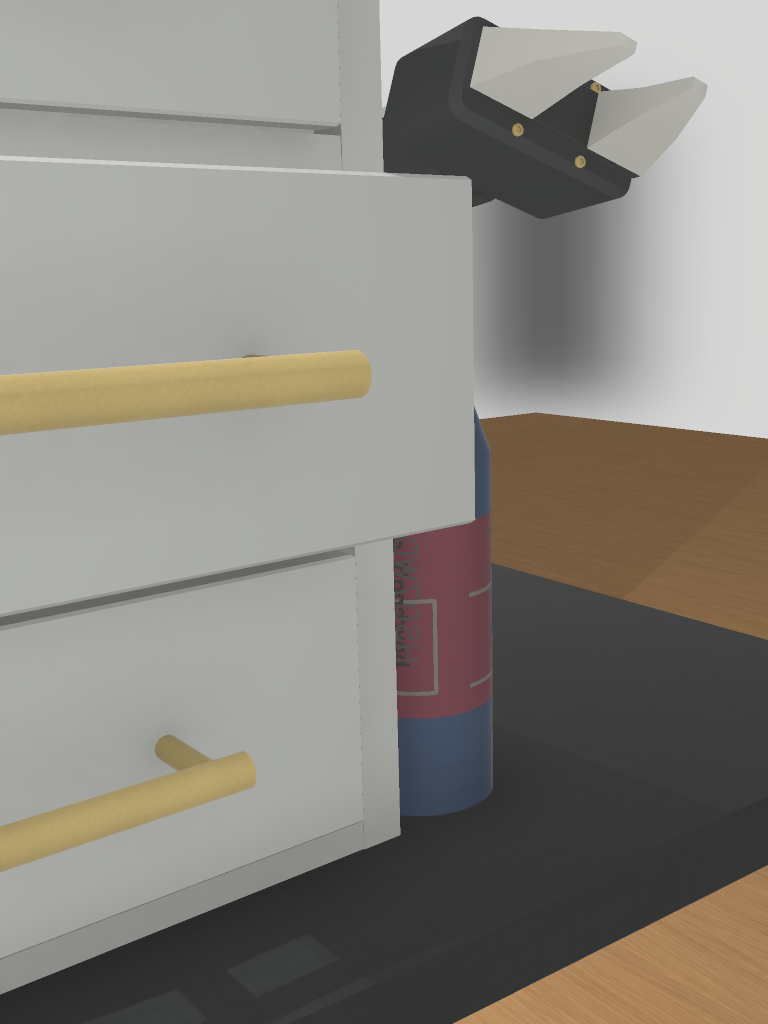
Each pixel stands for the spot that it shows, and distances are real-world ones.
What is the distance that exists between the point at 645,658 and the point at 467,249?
14.06 inches

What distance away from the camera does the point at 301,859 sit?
1.309 feet

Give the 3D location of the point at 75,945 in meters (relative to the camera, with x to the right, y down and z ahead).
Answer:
(-0.095, 0.133, 0.349)

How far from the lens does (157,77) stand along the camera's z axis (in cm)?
31.3

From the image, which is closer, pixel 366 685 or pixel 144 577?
pixel 144 577

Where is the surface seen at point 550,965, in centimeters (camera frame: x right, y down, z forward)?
(5.6, 15.3, 38.5)

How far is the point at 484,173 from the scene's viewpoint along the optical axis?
49.9 cm

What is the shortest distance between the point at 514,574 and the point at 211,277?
1.814 ft

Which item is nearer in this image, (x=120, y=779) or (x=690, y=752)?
(x=120, y=779)

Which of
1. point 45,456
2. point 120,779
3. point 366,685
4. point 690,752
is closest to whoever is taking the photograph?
point 45,456

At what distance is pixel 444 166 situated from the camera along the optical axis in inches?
19.71

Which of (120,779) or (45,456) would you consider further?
(120,779)

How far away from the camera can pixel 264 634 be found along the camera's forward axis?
0.36m

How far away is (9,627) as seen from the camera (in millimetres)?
310

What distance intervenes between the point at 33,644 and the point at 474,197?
0.31 m

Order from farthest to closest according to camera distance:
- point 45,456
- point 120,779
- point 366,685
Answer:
point 366,685 → point 120,779 → point 45,456

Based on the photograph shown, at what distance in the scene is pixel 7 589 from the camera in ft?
0.81

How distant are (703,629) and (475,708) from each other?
0.27 metres

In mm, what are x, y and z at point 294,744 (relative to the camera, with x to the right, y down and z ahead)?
(-29, 77, 375)

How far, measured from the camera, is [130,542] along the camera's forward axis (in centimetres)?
26.3

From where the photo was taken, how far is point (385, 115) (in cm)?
49.1

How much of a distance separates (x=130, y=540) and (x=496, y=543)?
3.29 meters

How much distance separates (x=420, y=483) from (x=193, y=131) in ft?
0.41
